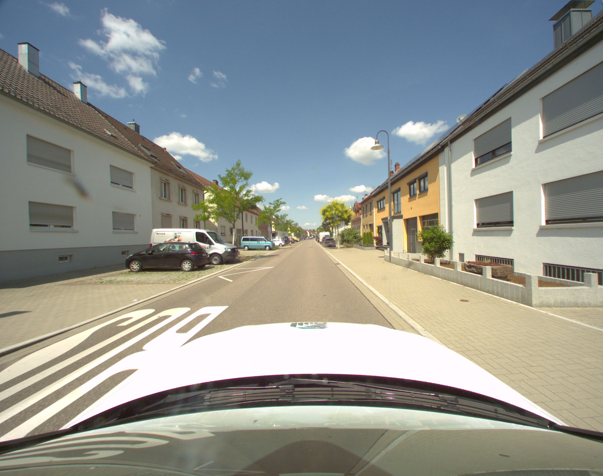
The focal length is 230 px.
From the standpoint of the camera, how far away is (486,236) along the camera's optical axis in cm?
1025

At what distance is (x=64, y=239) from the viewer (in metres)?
11.1

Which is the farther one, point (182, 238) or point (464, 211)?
point (182, 238)

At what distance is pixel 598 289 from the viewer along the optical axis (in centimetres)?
434

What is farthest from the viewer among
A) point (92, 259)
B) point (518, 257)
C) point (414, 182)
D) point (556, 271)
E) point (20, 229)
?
point (414, 182)

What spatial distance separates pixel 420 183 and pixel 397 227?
4498mm

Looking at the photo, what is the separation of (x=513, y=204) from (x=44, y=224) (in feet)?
66.3

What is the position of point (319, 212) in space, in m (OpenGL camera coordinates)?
(1.70, 3.02, -28.08)

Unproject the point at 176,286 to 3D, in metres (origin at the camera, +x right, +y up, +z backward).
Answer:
(-4.66, -1.77, -8.15)

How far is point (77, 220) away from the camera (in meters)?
11.8

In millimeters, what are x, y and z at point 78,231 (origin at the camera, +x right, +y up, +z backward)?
(-11885, 253, -11775)

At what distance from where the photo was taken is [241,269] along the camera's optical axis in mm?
12459

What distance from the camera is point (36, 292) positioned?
7.65m

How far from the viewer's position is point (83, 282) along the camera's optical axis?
9330 mm

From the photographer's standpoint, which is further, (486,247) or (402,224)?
(402,224)

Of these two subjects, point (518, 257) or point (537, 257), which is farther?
point (518, 257)

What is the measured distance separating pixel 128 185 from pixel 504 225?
70.5ft

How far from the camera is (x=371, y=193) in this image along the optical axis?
34.6 m

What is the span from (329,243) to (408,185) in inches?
663

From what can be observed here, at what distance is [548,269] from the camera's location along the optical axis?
297 inches

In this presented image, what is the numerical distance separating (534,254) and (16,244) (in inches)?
788

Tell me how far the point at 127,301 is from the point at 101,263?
9500 mm

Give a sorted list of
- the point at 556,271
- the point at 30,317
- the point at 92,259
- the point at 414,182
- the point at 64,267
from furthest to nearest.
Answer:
the point at 414,182 → the point at 92,259 → the point at 64,267 → the point at 556,271 → the point at 30,317
